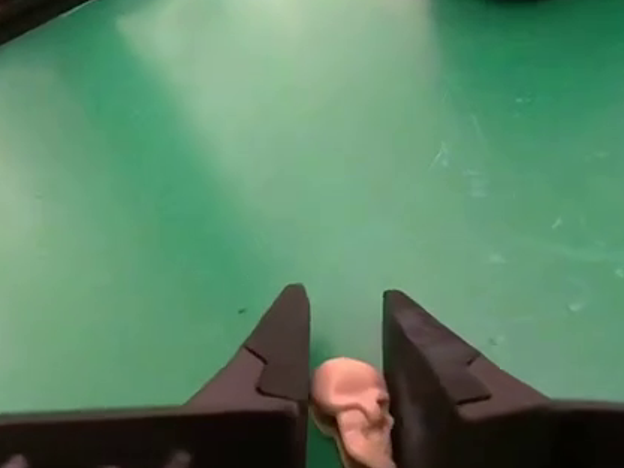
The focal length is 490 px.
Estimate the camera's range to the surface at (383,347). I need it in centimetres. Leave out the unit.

10.0

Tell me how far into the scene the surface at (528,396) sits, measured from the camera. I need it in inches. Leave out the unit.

2.5

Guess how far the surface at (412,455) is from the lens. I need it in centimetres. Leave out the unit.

8.1

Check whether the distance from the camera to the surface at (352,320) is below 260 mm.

yes

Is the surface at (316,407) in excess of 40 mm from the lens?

yes

